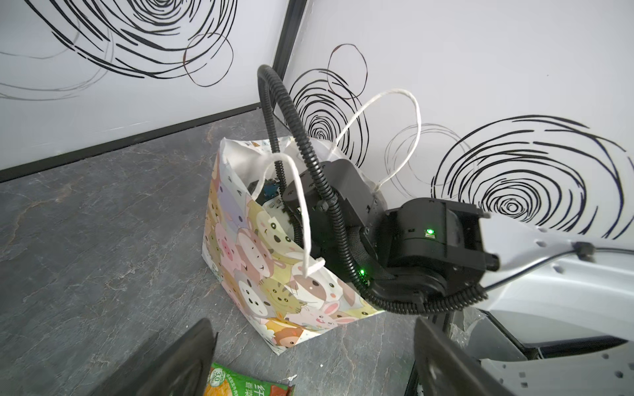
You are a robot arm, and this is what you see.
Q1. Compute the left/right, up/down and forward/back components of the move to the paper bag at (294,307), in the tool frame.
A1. The gripper should go 2.2 centimetres left, 11.5 centimetres down and 10.1 centimetres forward.

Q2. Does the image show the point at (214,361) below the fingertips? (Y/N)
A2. Y.

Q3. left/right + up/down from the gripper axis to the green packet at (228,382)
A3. Shift 11.7 centimetres left and 25.2 centimetres down.

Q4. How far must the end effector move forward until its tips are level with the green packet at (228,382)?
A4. Roughly 10.0 centimetres.

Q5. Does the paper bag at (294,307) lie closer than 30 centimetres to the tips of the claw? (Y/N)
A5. Y.

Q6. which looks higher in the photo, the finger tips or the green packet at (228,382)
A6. In the photo, the finger tips appear higher than the green packet at (228,382).

